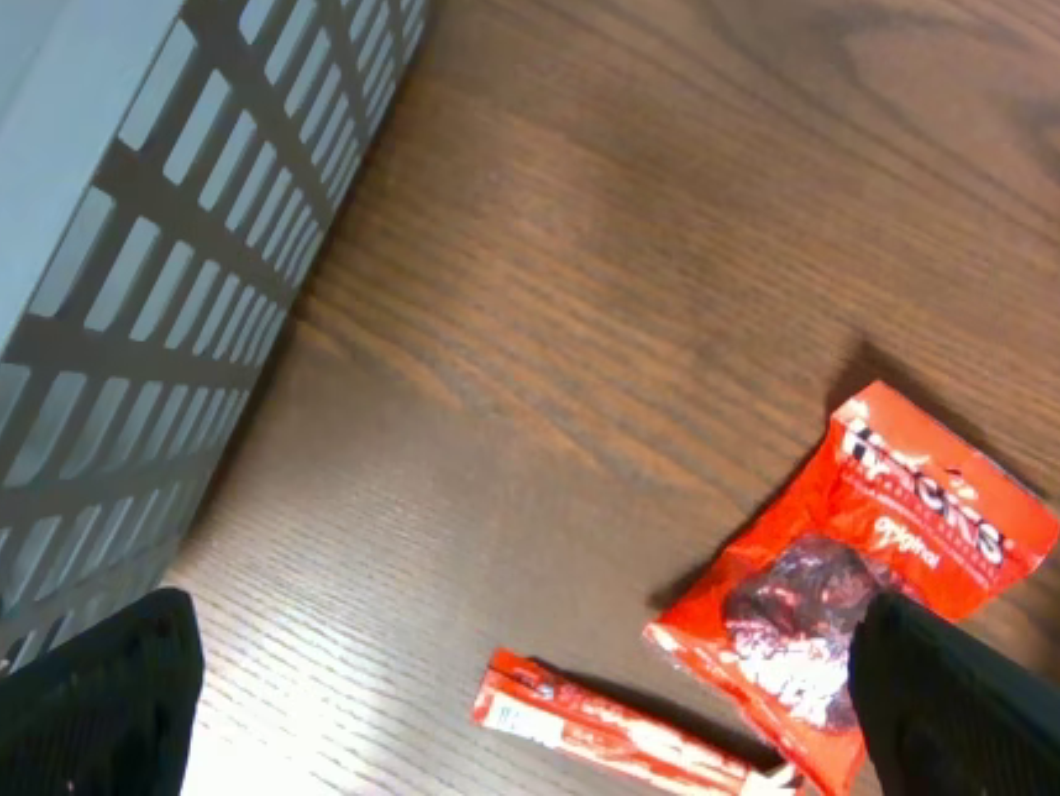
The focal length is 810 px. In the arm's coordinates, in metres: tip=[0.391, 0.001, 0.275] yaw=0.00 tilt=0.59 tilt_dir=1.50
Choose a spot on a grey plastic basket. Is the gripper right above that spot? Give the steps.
Grey plastic basket: pixel (181, 203)
Spot straight below the gripper: (487, 505)
Gap right in the image ≈ -0.074 m
Gap up in the image ≈ 0.078 m
Image right, in the arm's axes = (cos(yaw), sin(yaw)) = (cos(0.00), sin(0.00)) = (1.000, 0.000)
Image up, in the arm's axes = (-sin(yaw), cos(yaw)) = (0.000, 1.000)
Move = gap right * image right + gap up * image up = -0.074 * (1.000, 0.000) + 0.078 * (0.000, 1.000) = (-0.074, 0.078) m
New position = tip + move = (0.391, 0.001) + (-0.074, 0.078) = (0.317, 0.079) m
Length of the move = sqrt((-0.074)^2 + 0.078^2) = 0.108 m
Lined up (within 0.02 m)? 0.108 >= 0.02, so no
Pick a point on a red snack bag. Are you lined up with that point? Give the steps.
Red snack bag: pixel (900, 515)
Spot straight below the gripper: (487, 505)
Gap right in the image ≈ 0.179 m
Gap up in the image ≈ -0.002 m
Image right, in the arm's axes = (cos(yaw), sin(yaw)) = (cos(0.00), sin(0.00)) = (1.000, 0.000)
Image up, in the arm's axes = (-sin(yaw), cos(yaw)) = (0.000, 1.000)
Move = gap right * image right + gap up * image up = 0.179 * (1.000, 0.000) + (-0.002) * (0.000, 1.000) = (0.179, -0.002) m
New position = tip + move = (0.391, 0.001) + (0.179, -0.002) = (0.570, -0.001) m
Length of the move = sqrt(0.179^2 + (-0.002)^2) = 0.179 m
Lined up (within 0.02 m)? 0.179 >= 0.02, so no
